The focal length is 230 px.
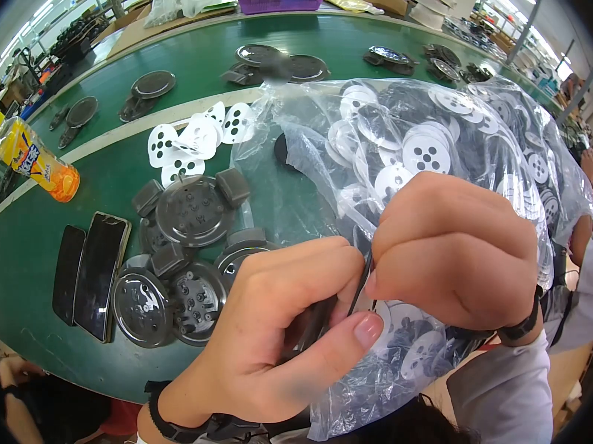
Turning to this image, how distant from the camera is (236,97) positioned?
1.024 feet

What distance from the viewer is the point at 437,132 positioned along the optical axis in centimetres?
23.8

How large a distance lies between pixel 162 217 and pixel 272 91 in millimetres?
202

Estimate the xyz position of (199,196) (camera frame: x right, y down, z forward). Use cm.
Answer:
(-10.9, -2.9, 24.0)

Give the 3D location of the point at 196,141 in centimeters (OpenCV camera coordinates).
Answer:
(-13.4, -10.8, 27.3)

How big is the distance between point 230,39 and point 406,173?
29.68 inches

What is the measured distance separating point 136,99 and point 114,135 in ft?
0.269

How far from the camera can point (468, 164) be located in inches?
8.72

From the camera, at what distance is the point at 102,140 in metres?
0.279

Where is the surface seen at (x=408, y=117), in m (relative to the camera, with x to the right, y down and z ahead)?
(0.150, -0.138, 0.254)

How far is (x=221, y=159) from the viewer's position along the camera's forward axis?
27.3cm

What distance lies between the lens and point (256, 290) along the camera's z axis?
0.082 meters

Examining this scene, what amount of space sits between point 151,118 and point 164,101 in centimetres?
6.6

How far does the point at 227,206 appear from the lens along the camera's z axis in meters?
0.242

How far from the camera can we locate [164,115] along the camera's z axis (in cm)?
29.5

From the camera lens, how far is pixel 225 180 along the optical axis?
24.2 centimetres

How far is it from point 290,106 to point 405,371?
1.098 ft
